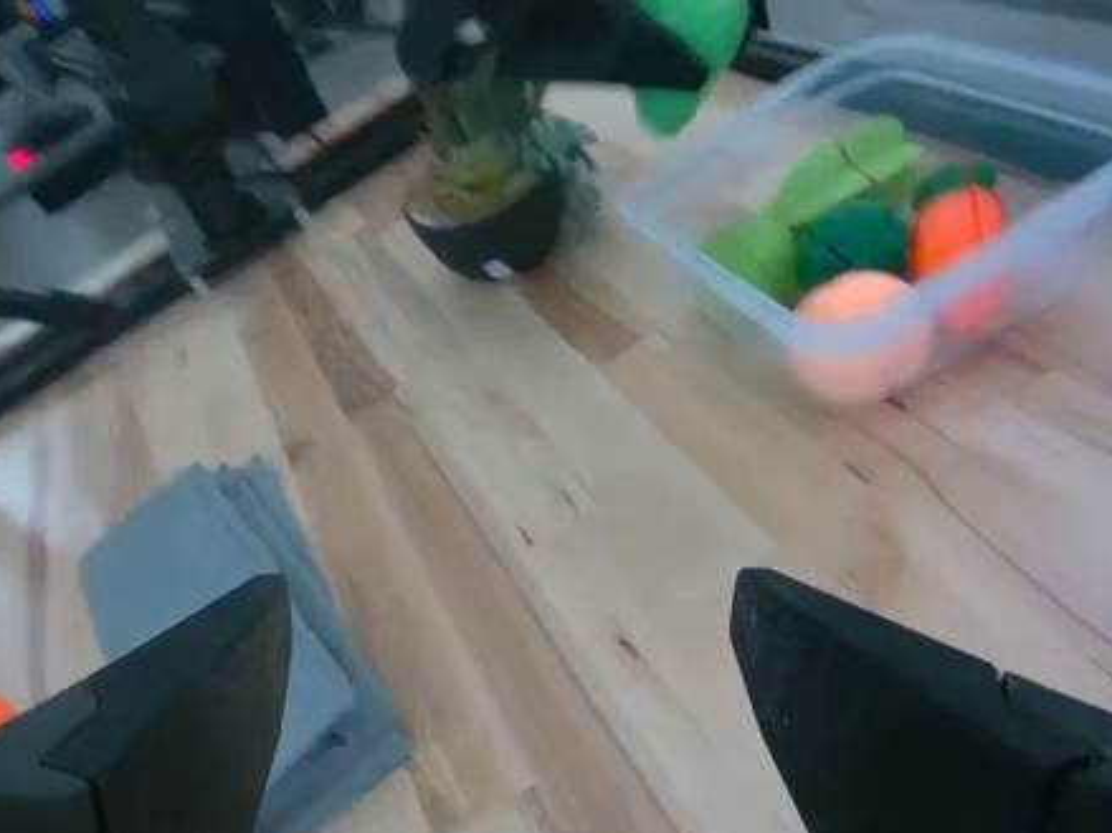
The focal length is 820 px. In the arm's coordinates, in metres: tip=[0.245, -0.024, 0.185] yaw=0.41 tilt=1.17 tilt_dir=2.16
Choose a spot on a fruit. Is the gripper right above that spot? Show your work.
Fruit: at (852, 378)
Where the gripper would land: below the picture
Gap right in the picture ≈ 0.098 m
Gap up in the picture ≈ 0.193 m
Picture right, in the arm's axes = (cos(yaw), sin(yaw)) = (cos(0.41), sin(0.41)) = (0.917, 0.399)
Picture up, in the arm's axes = (-sin(yaw), cos(yaw)) = (-0.399, 0.917)
Move = gap right · picture right + gap up · picture up = 0.098 · (0.917, 0.399) + 0.193 · (-0.399, 0.917) = (0.013, 0.216) m
Goal = tip + move = (0.245, -0.024) + (0.013, 0.216) = (0.258, 0.192) m
Distance to move = √(0.013² + 0.216²) = 0.216 m
Lined up (within 0.02 m)? 0.216 ≥ 0.02, so no
